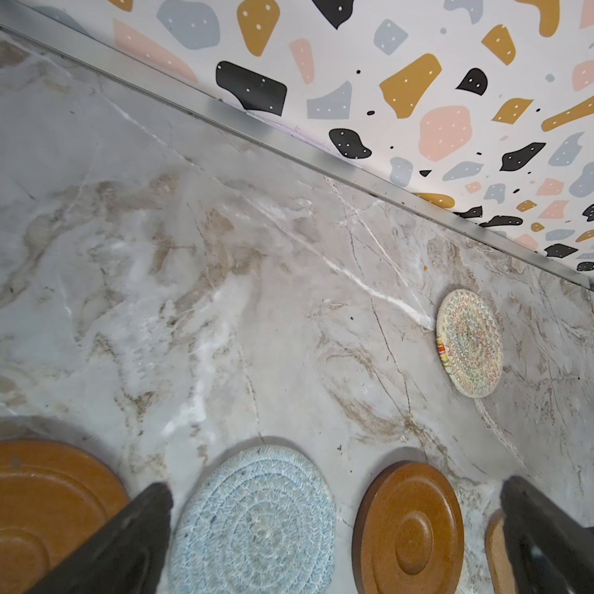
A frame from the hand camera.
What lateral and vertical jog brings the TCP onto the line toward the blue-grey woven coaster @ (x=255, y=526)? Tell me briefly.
About 0.046 m left and 0.113 m down.

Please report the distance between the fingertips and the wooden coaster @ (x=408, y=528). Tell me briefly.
Something like 0.208 m.

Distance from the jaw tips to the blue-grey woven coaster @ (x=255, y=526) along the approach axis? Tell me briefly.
0.067 m forward.

